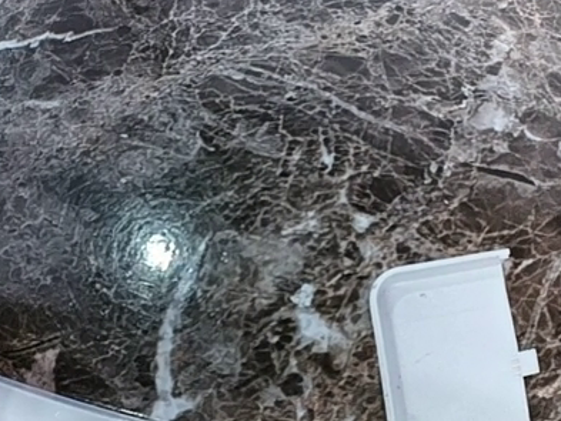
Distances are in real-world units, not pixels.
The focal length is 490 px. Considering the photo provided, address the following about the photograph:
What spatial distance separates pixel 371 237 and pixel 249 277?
34 mm

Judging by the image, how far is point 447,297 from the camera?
0.378 feet

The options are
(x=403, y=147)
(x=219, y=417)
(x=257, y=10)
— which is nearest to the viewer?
(x=219, y=417)

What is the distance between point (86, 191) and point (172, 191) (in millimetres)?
29

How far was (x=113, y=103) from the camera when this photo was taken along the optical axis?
156 mm

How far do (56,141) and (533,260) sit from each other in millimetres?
152

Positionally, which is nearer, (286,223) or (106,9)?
(286,223)

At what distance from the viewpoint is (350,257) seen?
12.5 centimetres

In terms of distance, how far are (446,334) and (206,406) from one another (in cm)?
6.3

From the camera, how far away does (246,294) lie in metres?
0.125

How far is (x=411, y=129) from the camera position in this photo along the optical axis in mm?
136

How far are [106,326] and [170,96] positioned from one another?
0.075 meters

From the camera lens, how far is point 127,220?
13.9cm

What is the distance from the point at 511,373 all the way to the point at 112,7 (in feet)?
0.609

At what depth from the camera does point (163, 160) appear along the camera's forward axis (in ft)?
0.474

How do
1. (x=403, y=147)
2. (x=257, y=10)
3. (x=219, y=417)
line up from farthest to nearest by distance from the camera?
1. (x=257, y=10)
2. (x=403, y=147)
3. (x=219, y=417)

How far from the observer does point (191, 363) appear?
0.120 m

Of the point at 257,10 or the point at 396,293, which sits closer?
the point at 396,293

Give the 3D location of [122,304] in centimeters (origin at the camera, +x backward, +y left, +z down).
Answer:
(-12.9, 4.4, 2.6)

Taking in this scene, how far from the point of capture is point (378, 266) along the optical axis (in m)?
0.123

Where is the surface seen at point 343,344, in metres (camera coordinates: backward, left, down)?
(-0.117, -0.016, 0.033)

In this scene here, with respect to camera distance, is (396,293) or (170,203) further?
(170,203)

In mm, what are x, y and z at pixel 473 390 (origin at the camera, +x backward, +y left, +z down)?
(-105, -47, 42)
